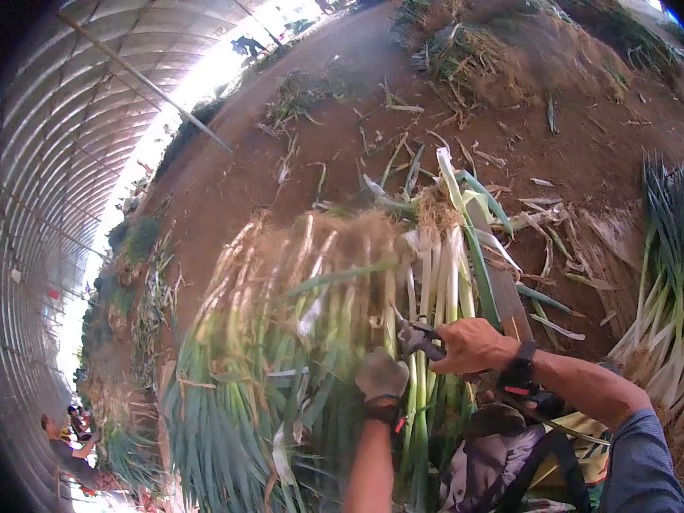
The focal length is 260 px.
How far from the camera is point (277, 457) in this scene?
470 mm

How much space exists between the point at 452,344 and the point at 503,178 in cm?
79.6

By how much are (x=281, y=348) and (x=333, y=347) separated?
5.78 inches

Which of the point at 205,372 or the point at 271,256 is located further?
the point at 271,256

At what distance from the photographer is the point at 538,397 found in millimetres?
241

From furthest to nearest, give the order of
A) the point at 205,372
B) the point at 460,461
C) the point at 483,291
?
the point at 205,372, the point at 483,291, the point at 460,461

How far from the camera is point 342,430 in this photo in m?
0.46

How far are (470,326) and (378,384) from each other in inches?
8.09

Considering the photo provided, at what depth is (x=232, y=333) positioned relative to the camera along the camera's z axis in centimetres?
65.8

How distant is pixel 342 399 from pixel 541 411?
0.39 m

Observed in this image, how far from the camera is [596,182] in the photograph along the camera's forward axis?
23.23 inches

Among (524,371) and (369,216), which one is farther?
(369,216)

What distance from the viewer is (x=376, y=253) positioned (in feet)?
2.23

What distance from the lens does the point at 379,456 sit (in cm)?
32.3

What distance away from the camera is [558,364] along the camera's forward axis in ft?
0.74

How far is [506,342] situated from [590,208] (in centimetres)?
72.8

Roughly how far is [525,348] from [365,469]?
297mm

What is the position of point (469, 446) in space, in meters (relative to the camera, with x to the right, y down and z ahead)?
(0.189, 0.288, 0.288)

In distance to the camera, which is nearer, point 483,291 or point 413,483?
point 413,483

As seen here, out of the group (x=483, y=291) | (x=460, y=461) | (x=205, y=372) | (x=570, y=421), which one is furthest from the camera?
(x=205, y=372)

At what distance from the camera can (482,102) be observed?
40.08 inches

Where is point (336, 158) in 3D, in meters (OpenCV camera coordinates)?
(-0.038, -0.556, 1.415)

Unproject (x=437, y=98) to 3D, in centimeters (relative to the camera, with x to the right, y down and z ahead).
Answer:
(51.5, -91.1, 122.7)
